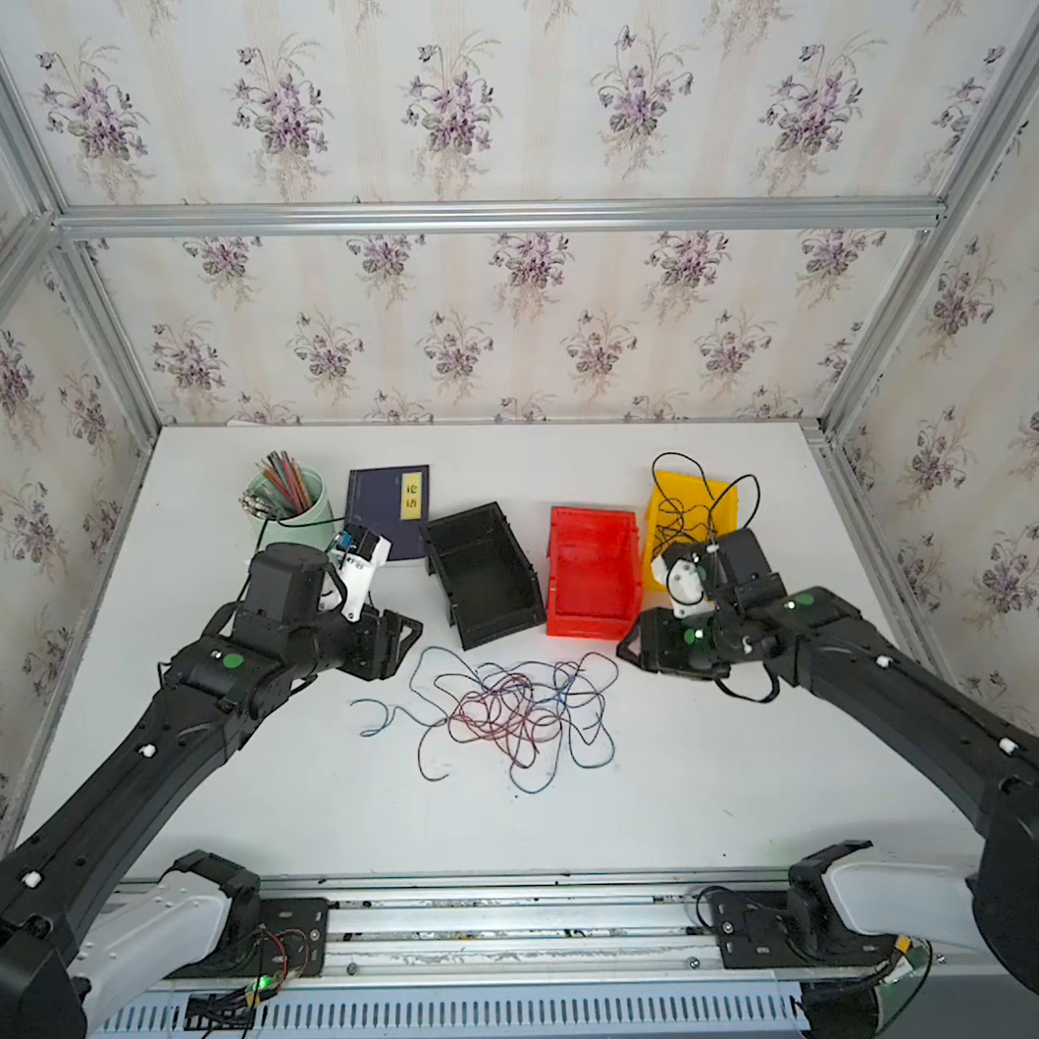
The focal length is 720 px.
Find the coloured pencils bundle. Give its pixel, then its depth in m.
(279, 487), 0.973 m
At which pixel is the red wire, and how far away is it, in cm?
(521, 718), 89.2 cm
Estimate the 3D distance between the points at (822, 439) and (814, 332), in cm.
21.1
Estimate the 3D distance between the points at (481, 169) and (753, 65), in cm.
34.7
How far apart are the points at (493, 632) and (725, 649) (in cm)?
32.9
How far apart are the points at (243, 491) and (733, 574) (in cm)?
60.0
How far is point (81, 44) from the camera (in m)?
0.826
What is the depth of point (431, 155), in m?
0.939
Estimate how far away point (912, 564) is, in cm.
108.4
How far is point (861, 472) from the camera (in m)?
1.218
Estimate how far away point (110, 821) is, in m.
0.454
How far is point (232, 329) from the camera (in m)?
1.133
